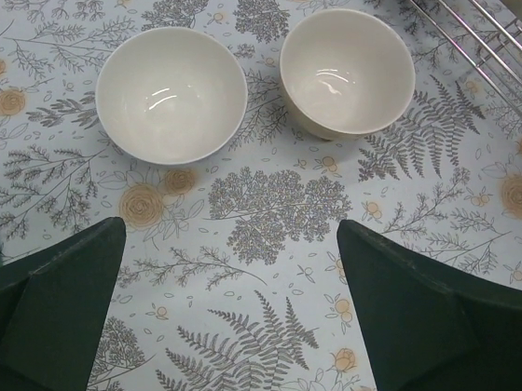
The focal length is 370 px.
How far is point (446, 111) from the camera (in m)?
0.371
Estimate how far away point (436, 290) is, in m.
0.079
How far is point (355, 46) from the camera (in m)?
0.336
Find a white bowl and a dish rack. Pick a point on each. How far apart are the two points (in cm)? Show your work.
White bowl: at (171, 89), depth ≈ 32.7 cm
Dish rack: at (490, 57), depth ≈ 35.3 cm
Gap in the image plane ≈ 30.9 cm
Depth gap = 35.3 - 32.7 = 2.6 cm
Distance = √(gap in the image plane² + depth gap²) = √(30.9² + 2.6²) = 31.0 cm
